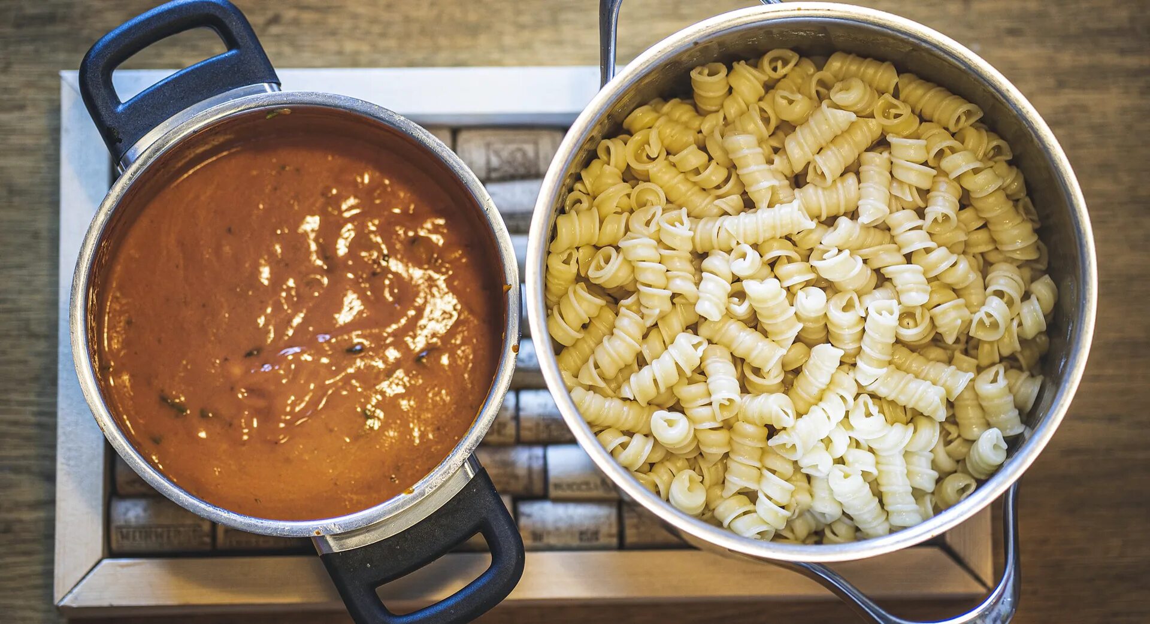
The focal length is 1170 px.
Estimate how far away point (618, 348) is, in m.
0.457
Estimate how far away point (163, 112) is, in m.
0.461
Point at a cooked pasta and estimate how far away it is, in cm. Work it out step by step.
Position in the image: (802, 297)
Opposite edges: (553, 236), (1040, 356)
Span in pixels = √((1040 - 553)² + (356 - 236)²) = 502 px
Real span ≈ 19.8 cm
Distance = focal length × real span / span in pixels = 1170 × 19.8 / 502 = 46.1 cm
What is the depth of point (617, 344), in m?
0.457
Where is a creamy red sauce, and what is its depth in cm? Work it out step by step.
Position in the image: (300, 326)
Opposite edges: (100, 384), (497, 263)
Span in pixels = √((497 - 100)² + (384 - 263)²) = 415 px
Real span ≈ 16.5 cm
Distance = focal length × real span / span in pixels = 1170 × 16.5 / 415 = 46.5 cm
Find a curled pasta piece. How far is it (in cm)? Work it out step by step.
Position in the image: (750, 226)
Opposite edges: (693, 238), (808, 216)
Span in pixels = √((808 - 693)² + (238 - 216)²) = 117 px
Real span ≈ 4.6 cm
Distance = focal length × real span / span in pixels = 1170 × 4.6 / 117 = 46.0 cm
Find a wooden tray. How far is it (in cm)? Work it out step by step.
Position in the image: (454, 570)
Opposite edges: (61, 329), (986, 584)
Span in pixels = √((986 - 61)² + (584 - 329)²) = 960 px
Real span ≈ 43.0 cm
Distance = focal length × real span / span in pixels = 1170 × 43.0 / 960 = 52.4 cm
